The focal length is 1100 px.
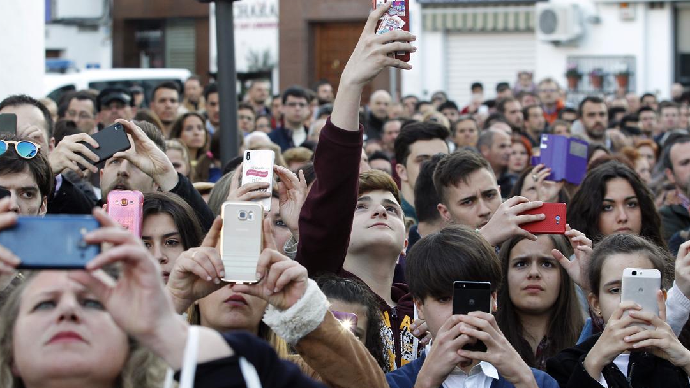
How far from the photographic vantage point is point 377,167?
8708 millimetres

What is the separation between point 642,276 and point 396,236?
1.32 m

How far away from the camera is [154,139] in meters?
6.25

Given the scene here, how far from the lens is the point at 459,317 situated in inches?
131

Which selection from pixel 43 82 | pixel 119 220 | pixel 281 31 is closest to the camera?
pixel 119 220

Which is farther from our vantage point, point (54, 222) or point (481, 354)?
point (481, 354)

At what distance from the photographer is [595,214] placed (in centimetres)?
602

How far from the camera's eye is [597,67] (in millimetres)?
24348

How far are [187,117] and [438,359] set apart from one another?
6534 mm

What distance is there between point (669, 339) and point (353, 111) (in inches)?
49.1

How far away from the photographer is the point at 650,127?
15341 millimetres

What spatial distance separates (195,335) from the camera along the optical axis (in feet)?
7.28

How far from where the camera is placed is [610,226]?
5944 millimetres

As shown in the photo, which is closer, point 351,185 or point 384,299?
point 351,185

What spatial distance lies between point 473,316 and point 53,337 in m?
1.41

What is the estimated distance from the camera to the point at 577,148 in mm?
7064

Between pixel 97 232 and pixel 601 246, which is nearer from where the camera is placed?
pixel 97 232

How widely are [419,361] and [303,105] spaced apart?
341 inches

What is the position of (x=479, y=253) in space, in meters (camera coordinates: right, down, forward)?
(0.48, 0.21, 3.92)

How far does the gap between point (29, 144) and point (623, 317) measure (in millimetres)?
2392

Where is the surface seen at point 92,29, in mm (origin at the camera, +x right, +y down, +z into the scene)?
(-6599, -4300, 28884)

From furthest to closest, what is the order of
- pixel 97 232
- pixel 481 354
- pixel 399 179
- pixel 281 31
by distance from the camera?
pixel 281 31, pixel 399 179, pixel 481 354, pixel 97 232

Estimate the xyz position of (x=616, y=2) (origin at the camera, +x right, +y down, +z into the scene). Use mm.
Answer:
(5950, -4214, 24155)
